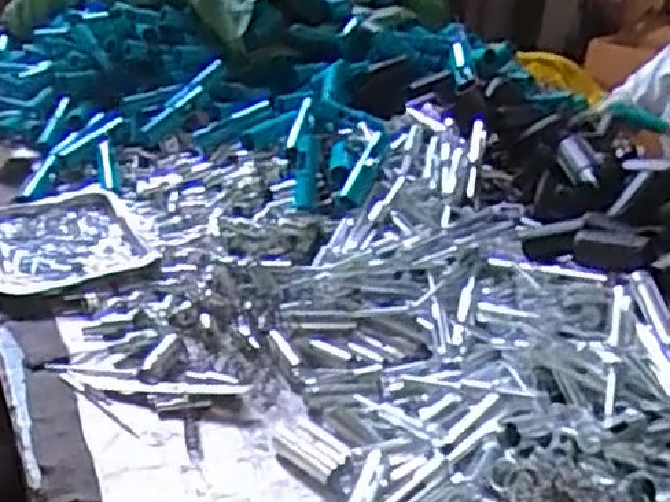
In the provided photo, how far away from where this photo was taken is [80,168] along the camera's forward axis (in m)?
1.274

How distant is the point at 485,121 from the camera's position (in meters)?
1.072

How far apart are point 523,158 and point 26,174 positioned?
2.453ft

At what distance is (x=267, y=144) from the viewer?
3.850ft

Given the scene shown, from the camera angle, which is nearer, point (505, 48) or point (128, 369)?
point (128, 369)

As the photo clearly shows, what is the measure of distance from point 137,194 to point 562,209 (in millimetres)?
630

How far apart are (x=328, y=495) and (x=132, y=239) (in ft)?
1.626

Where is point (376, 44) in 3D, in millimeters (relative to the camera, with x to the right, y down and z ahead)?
(64, -318, 1311)

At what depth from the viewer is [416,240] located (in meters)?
0.972

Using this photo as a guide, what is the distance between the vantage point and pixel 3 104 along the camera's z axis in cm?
141.9

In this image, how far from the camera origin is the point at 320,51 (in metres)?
1.372

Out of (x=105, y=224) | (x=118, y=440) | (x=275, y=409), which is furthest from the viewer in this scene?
(x=105, y=224)

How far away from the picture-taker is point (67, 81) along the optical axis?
1.394 meters

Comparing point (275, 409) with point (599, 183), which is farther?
point (599, 183)

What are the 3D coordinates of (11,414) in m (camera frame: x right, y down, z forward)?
(-0.289, 0.147, 0.746)

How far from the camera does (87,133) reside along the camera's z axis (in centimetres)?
130.5

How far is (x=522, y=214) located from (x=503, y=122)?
0.153 metres

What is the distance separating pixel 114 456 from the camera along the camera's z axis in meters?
0.698

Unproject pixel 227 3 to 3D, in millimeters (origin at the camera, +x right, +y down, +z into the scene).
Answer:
(-172, -395, 1346)

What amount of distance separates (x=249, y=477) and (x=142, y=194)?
63.1 cm

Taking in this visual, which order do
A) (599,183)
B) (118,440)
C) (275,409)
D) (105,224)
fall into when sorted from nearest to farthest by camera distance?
(118,440) → (275,409) → (599,183) → (105,224)

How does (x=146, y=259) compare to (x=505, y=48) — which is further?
(x=505, y=48)

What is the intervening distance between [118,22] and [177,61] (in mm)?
147
